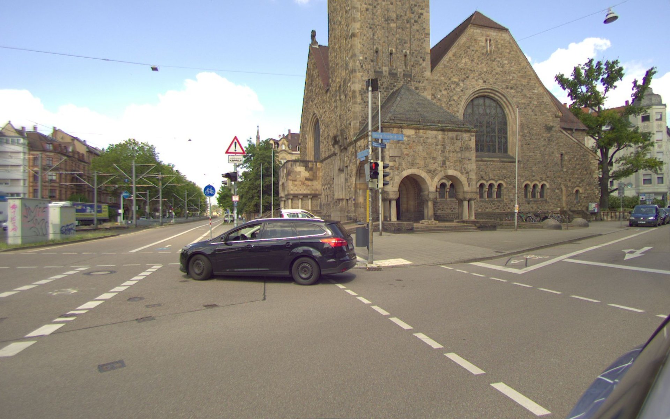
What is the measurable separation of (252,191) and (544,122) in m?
35.9

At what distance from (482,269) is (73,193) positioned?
93265mm

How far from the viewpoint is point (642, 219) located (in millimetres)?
28183

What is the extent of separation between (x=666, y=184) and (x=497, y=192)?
49112mm

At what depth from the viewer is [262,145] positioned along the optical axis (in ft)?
172

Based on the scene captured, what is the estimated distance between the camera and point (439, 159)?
907 inches

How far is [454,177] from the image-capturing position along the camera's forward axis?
23953 millimetres

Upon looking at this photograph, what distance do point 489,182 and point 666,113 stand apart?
5201 centimetres

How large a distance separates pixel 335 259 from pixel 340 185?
22279mm

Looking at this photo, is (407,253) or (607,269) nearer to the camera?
(607,269)

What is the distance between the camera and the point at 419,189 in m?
28.6

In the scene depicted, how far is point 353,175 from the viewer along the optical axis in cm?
2742

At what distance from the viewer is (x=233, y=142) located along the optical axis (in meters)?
13.9

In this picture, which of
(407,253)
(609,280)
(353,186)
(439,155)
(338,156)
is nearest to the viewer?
(609,280)

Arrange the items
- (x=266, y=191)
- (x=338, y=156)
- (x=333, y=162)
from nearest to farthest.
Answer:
(x=338, y=156)
(x=333, y=162)
(x=266, y=191)

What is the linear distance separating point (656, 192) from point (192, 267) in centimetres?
6752

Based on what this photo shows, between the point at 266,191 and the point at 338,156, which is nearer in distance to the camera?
the point at 338,156

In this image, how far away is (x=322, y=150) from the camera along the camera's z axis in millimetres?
36442

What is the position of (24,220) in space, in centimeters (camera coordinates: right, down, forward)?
(-1383, 64, 1564)

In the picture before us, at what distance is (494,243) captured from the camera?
15126mm

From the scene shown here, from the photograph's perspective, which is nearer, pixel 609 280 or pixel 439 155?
pixel 609 280

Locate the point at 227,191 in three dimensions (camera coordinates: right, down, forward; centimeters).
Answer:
(-1671, -212, 5606)

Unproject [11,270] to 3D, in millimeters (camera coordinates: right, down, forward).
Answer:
(-8868, 1724, 9634)
